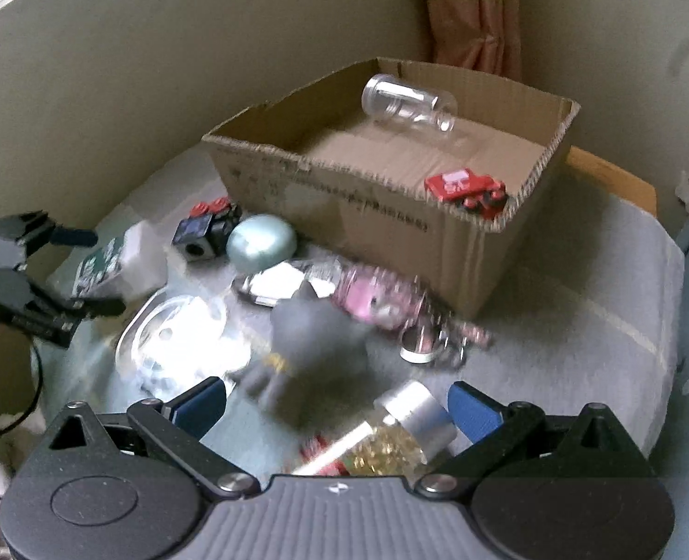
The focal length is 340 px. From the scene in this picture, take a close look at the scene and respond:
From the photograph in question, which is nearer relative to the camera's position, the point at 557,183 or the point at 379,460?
the point at 379,460

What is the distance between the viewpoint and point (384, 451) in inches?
5.03

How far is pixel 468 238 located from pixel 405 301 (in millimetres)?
54

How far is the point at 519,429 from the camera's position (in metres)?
0.072

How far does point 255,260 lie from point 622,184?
381 mm

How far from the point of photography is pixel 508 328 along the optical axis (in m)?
0.198

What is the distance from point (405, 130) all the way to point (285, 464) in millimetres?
330

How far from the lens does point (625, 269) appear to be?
0.689ft

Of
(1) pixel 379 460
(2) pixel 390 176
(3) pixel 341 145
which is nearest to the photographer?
(1) pixel 379 460

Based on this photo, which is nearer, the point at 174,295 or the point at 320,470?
the point at 320,470

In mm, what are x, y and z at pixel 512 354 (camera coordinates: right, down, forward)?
(101, 44, 187)

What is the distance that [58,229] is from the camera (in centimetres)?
24.8

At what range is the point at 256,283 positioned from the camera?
0.785 ft

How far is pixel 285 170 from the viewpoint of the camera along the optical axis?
0.728 feet

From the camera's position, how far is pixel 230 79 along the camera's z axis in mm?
487

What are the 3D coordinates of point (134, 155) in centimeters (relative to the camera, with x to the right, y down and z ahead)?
(-31.5, -19.5, 42.7)

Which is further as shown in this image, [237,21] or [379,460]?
[237,21]

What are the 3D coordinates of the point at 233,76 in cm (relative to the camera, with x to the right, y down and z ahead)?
(-18.4, -34.6, 48.7)

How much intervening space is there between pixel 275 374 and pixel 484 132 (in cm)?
32.9

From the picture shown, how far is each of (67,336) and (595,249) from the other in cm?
40.2

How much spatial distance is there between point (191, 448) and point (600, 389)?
216mm

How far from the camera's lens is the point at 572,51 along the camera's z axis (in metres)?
0.705

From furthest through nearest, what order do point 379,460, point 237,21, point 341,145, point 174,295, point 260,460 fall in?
point 237,21
point 341,145
point 174,295
point 260,460
point 379,460
